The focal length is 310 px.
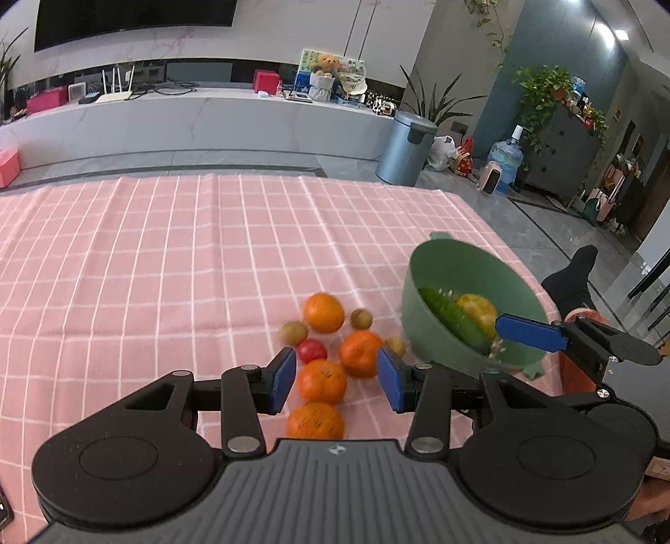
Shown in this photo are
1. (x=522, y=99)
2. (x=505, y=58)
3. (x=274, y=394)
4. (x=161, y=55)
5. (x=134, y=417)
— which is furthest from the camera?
(x=522, y=99)

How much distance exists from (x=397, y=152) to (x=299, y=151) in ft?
1.811

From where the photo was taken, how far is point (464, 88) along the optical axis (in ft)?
6.121

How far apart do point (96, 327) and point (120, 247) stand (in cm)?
12.9

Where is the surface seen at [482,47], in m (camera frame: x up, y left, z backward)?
(1.692, -1.072, -1.606)

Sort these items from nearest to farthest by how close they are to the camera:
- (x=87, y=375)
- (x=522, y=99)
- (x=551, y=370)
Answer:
(x=87, y=375), (x=551, y=370), (x=522, y=99)

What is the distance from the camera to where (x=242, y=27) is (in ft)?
4.007

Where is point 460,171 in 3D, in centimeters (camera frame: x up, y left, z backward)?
(81.5, -94.2, -211.9)

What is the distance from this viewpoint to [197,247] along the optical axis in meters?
0.373

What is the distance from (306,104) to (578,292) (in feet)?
4.979

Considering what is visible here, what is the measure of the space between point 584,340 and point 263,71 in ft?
6.145

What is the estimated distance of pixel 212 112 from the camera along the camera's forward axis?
52.38 inches

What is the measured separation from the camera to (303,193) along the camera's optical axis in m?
0.533

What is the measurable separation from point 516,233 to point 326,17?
5.669ft

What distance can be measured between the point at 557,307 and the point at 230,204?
2.013 feet

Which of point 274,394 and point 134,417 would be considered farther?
point 274,394

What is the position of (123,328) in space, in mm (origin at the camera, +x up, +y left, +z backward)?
(-50, 215, -262)

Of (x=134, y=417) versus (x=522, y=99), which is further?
(x=522, y=99)

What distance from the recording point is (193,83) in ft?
4.554

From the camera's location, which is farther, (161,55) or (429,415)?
(161,55)

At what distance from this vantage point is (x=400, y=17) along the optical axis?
1374 millimetres

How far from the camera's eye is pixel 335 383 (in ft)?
0.830

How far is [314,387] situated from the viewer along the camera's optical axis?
24.8 centimetres
